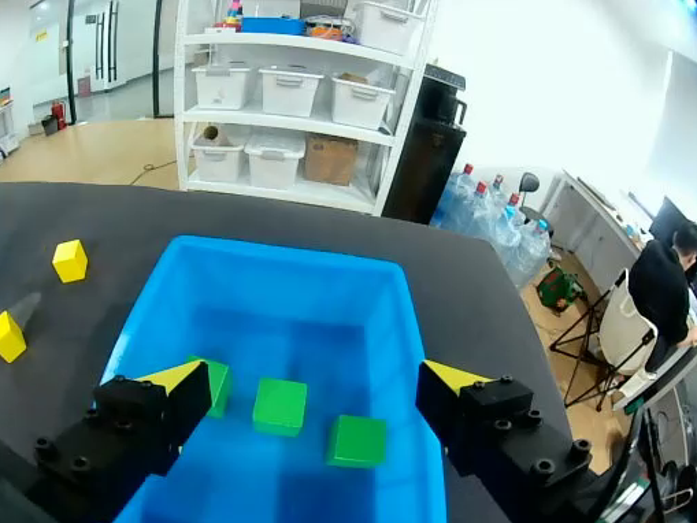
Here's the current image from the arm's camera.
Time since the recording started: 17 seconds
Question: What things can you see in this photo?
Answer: There are green cubes, yellow cubes, a blue bin, a dark table, black gripper jaws with yellow tips, white shelves with storage boxes, large clear bottles, a chair and a seated person.

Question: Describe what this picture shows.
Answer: An open gripper is over a blue bin with three green cubes in it, on a dark table with two yellow cubes to the left, in a room with white shelves and a person sitting at a desk.

Question: What's the distance to pixel (148, 427) from the camera position (inches)? Just the number.
Answer: 2.2

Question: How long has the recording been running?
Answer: 17 seconds

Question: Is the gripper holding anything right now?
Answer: No, its two jaws are wide apart with nothing gripped between them.

